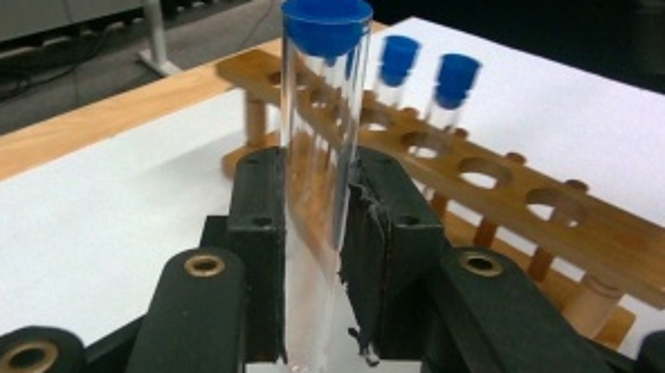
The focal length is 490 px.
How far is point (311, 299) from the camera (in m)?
0.090
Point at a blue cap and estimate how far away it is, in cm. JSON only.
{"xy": [457, 66], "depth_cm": 20.2}
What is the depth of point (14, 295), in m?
0.264
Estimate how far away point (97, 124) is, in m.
0.442
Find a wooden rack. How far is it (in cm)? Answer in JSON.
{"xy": [632, 257], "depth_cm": 17.0}
